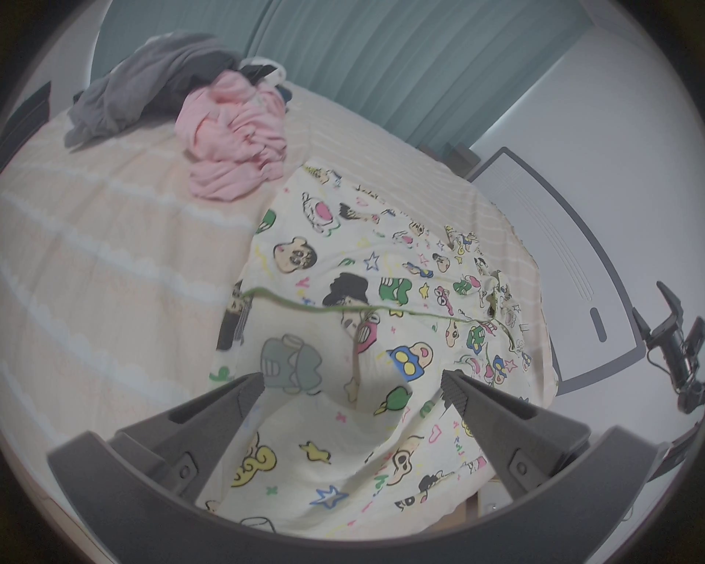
* **proximity winner pixel (x=457, y=280) vs pixel (x=338, y=235):** pixel (x=338, y=235)
* **z offset pixel (x=384, y=279) from pixel (x=325, y=392):** 7.1 cm
* **straight-line distance pixel (x=325, y=392) to pixel (x=384, y=279):** 12.4 cm
* **sensor-to-pixel (x=441, y=131) distance:** 120.3 cm
* **Distance (pixel (x=338, y=235), pixel (x=416, y=338)):** 14.1 cm
* **range to pixel (x=237, y=303):** 12.9 cm
